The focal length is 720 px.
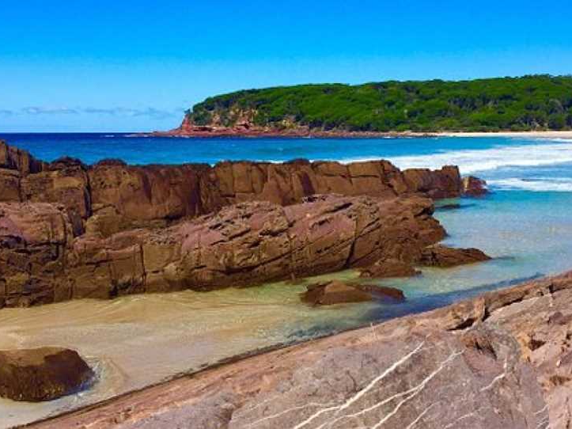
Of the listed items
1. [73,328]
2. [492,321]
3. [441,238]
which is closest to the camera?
[492,321]

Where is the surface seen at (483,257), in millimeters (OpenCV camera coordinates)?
(3899, 850, 14281)

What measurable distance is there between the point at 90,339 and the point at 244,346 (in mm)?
2111

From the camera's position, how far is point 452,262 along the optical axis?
13.8 meters

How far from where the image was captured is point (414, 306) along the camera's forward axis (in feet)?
35.5

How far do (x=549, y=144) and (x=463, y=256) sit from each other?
5640cm

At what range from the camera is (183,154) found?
201ft

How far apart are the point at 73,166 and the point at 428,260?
30.7ft

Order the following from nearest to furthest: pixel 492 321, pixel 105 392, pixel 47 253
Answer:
pixel 492 321
pixel 105 392
pixel 47 253

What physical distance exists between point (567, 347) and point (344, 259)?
905 cm

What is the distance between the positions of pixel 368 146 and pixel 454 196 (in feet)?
140

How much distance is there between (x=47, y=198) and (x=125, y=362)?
9.11 meters

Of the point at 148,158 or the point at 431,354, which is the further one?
the point at 148,158

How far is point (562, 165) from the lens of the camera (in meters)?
42.5

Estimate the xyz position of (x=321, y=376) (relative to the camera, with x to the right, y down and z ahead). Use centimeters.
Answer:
(19, 85, 382)

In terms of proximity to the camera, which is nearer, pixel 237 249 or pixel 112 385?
pixel 112 385

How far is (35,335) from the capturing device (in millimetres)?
9800

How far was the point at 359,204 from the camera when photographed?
14.6 meters

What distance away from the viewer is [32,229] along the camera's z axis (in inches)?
471

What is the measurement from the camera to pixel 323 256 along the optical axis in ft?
44.2

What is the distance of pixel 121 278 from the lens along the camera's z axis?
1209 cm

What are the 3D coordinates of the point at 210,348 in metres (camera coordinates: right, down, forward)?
(-0.93, 1.65, 8.90)

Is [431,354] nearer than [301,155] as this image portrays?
Yes
